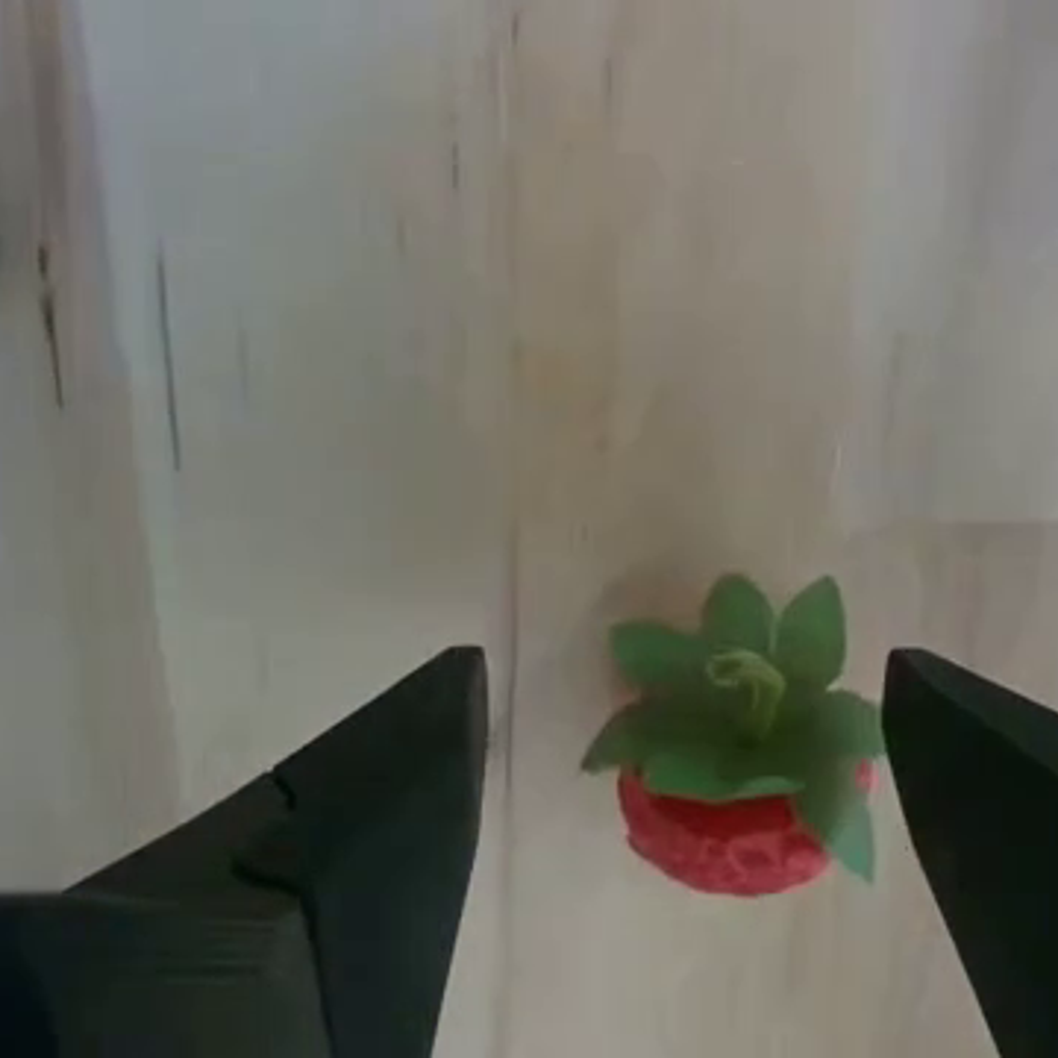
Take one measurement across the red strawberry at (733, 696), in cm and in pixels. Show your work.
Actual span ≈ 4.2 cm
Endpoints: (727, 894), (737, 574)
Span in the image = √((737 - 727)² + (894 - 574)²) = 320 px
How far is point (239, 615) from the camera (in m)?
0.12
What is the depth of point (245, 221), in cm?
11.0
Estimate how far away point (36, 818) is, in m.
0.13
